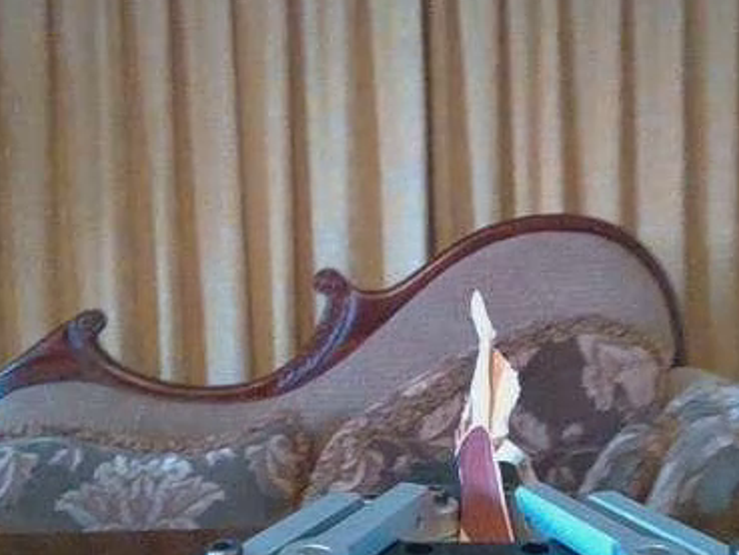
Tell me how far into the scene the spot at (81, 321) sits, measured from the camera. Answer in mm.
1855 mm
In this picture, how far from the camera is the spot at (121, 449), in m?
1.622 m
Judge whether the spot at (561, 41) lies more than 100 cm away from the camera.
Yes
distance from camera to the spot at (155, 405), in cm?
180.1 cm
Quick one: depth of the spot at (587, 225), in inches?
70.5 in
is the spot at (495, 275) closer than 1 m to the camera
No
